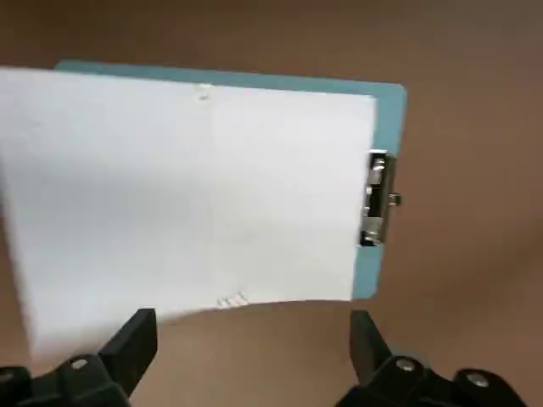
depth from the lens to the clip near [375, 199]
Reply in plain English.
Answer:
Relative to the camera, the clip near [375, 199] sits at a depth of 32.1 centimeters.
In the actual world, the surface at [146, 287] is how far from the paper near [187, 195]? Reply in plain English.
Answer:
The segment joining the surface at [146, 287] and the paper near [187, 195] has a length of 10.6 centimeters.
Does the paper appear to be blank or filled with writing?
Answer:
It appears blank.
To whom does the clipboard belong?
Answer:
The photo cannot show its owner.
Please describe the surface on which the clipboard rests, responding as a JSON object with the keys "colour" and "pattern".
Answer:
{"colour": "brown", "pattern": "plain"}
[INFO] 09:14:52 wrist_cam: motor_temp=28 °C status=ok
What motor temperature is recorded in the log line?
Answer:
28 °C
